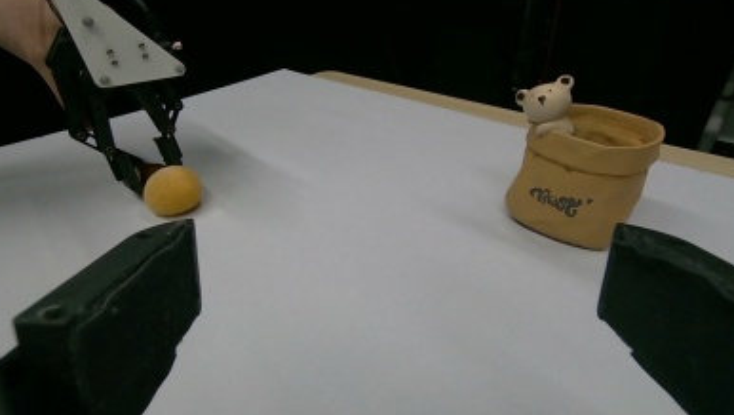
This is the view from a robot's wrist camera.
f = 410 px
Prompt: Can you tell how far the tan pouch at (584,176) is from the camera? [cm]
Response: 25.6

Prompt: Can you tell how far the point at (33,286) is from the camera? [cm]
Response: 27.0

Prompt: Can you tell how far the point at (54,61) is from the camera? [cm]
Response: 29.2

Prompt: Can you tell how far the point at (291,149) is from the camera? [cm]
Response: 43.4

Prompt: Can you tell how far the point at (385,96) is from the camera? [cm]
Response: 56.6

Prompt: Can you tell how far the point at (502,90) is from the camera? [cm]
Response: 159.7

